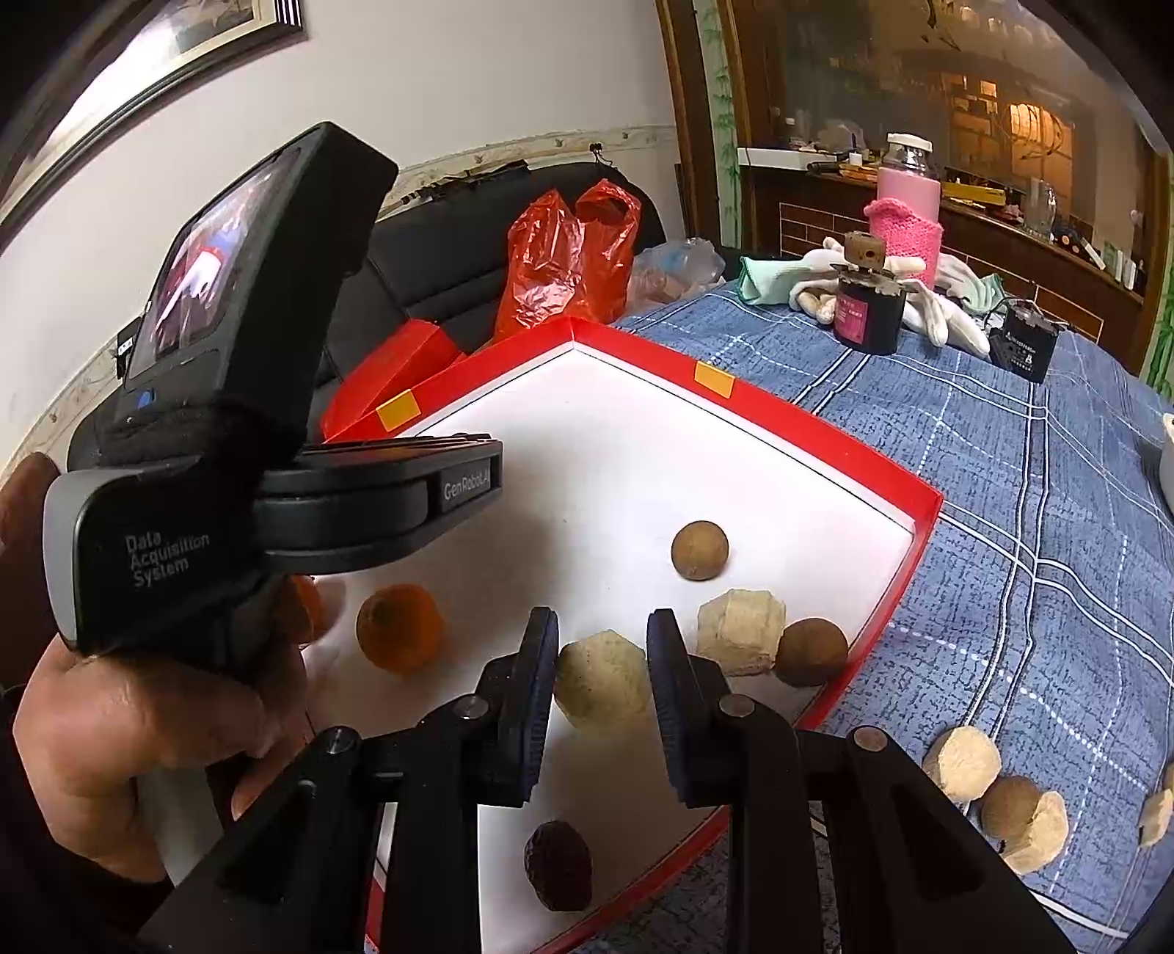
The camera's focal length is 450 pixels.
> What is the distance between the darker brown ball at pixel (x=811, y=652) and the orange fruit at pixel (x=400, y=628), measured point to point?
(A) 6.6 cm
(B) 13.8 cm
B
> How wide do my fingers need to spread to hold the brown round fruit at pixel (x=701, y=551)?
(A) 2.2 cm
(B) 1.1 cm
A
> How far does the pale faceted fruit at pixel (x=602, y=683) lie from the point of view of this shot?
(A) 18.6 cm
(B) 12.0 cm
B
